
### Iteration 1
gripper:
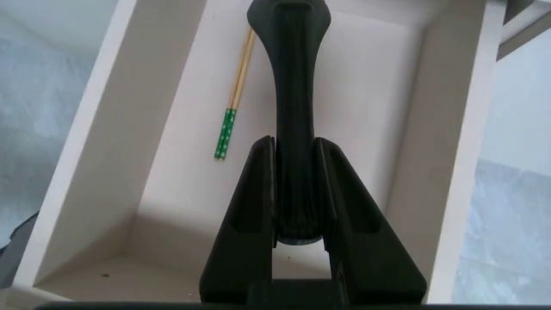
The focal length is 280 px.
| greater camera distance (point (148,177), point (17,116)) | point (17,116) |
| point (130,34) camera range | 0.28m |
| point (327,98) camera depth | 0.40m |
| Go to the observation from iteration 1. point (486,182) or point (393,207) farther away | point (486,182) |

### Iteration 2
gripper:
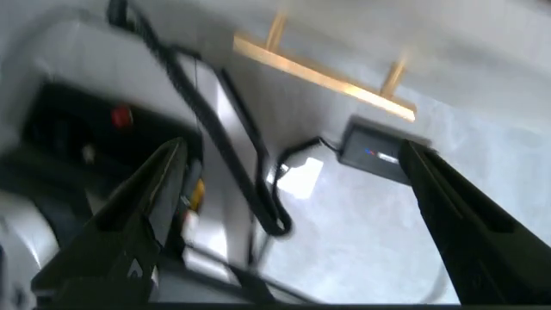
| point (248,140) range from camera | 0.42m |

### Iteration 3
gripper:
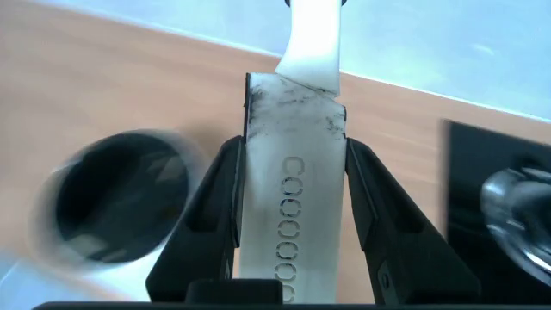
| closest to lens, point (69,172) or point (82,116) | point (69,172) |
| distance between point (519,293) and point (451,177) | 0.20m |
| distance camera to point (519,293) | 0.42m |

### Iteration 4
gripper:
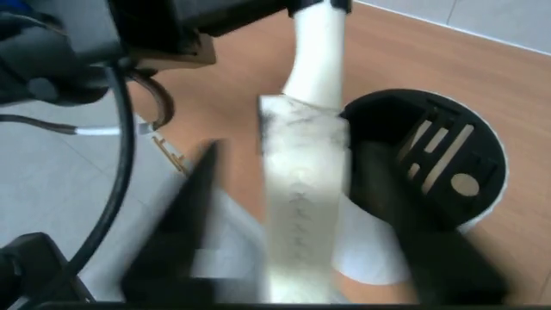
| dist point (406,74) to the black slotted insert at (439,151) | 0.42m |
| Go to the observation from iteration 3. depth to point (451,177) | 0.53m |

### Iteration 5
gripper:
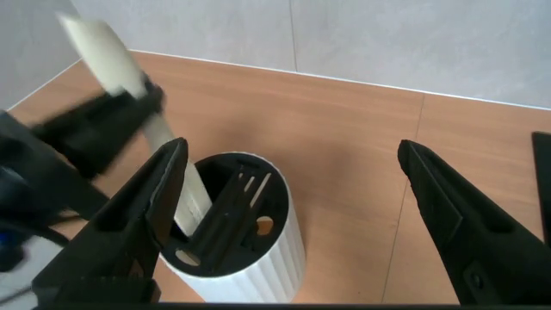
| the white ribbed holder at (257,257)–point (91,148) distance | 0.17m |
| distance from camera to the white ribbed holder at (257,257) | 0.26m |
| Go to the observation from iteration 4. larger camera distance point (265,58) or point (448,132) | point (265,58) |
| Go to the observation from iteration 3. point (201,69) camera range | 0.72m |
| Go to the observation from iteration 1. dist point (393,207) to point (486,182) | 0.55m |
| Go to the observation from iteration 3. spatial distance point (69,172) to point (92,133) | 0.36m |
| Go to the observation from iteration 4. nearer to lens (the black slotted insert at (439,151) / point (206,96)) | the black slotted insert at (439,151) |
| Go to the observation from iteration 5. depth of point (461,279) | 0.09m |
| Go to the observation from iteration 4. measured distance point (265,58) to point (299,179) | 0.63m |
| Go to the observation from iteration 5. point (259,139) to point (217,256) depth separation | 0.39m |
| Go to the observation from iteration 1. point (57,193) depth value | 0.25m |
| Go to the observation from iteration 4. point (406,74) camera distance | 0.59m |
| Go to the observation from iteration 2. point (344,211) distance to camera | 0.78m |
